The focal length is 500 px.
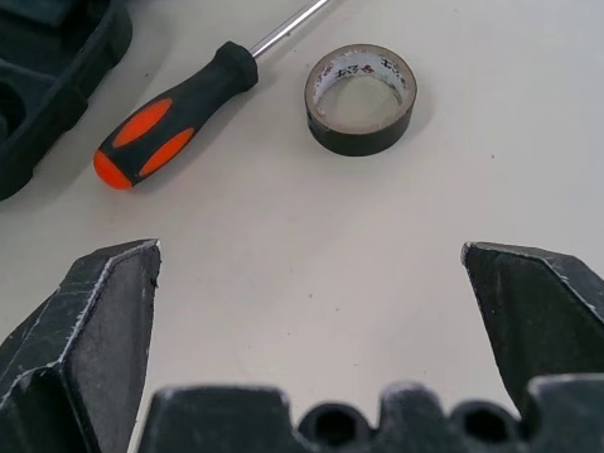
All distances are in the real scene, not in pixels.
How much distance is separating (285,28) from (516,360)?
0.777 feet

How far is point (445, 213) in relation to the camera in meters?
0.23

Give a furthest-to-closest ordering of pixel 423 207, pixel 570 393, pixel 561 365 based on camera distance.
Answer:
pixel 423 207
pixel 561 365
pixel 570 393

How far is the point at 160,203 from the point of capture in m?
0.24

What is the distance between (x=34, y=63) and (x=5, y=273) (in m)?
0.11

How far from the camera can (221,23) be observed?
11.14 inches

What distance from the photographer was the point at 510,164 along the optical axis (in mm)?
237

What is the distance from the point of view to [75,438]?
0.198 ft

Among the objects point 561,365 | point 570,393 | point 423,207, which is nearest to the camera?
point 570,393

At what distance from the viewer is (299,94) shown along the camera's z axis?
0.861 feet

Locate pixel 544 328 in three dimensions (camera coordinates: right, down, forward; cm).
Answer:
(3.7, 1.6, 7.7)

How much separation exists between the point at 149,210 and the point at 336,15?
14.9 cm

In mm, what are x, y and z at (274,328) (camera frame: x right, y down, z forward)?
(-12, 43, 212)

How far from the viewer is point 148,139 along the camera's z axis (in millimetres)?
228

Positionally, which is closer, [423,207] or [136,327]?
[136,327]

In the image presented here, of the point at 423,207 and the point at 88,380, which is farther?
the point at 423,207

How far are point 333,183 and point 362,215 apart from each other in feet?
0.07

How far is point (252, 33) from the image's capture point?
28.0 cm

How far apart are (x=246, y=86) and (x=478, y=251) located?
18.5cm

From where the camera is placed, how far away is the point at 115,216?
238 millimetres

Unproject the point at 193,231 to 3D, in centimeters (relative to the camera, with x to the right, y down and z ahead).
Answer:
(-5.1, 0.2, 23.4)

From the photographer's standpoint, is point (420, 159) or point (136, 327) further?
point (420, 159)

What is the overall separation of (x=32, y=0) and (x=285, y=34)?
0.466 ft
